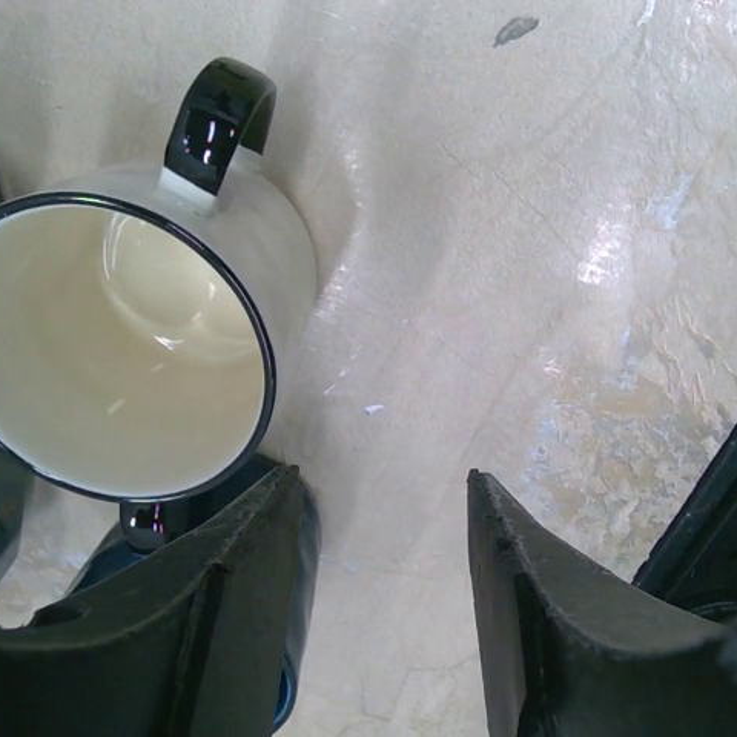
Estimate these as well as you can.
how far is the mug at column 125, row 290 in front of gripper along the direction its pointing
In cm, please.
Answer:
That'd be 11.0 centimetres.
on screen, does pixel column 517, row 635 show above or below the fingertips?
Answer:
Pixel column 517, row 635 appears below the fingertips in the picture.
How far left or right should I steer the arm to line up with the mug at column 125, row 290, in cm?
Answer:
Approximately 10.3 centimetres left.
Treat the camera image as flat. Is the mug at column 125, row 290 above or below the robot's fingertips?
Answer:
The mug at column 125, row 290 appears above the robot's fingertips in the camera image.
